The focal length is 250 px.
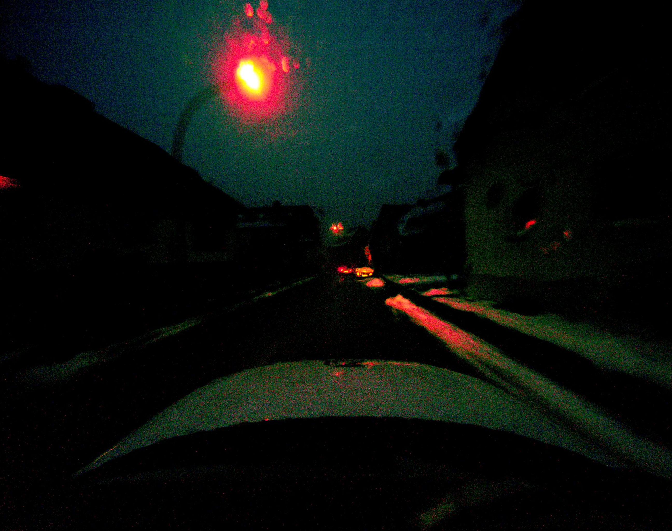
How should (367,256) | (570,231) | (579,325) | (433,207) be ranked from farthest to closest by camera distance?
(367,256)
(433,207)
(570,231)
(579,325)

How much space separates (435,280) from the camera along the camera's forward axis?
665 inches

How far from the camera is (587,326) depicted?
479cm

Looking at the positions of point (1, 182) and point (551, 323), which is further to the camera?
point (1, 182)

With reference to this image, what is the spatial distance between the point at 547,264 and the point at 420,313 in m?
3.30

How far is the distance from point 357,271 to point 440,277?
917cm

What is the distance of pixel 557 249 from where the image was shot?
5993 millimetres

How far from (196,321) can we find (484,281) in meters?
8.89

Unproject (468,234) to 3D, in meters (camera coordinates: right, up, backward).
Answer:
(4.58, 1.04, -9.01)

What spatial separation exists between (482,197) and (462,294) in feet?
11.8

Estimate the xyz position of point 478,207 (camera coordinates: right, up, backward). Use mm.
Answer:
(4618, 1859, -8440)

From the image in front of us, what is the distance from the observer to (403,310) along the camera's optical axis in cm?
793

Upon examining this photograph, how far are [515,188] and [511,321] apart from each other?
12.8ft

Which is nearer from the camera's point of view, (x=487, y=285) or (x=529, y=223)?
(x=529, y=223)

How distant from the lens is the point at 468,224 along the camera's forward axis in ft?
29.5

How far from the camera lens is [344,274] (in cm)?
3369

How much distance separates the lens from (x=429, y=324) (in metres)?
5.85

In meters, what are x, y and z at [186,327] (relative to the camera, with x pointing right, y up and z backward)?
(-3.82, -1.54, -6.20)

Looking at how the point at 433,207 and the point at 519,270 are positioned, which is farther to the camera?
the point at 433,207

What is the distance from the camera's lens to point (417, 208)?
2992cm

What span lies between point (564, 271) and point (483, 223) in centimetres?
287

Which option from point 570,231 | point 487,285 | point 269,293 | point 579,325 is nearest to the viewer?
point 579,325

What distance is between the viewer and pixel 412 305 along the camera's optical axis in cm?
815
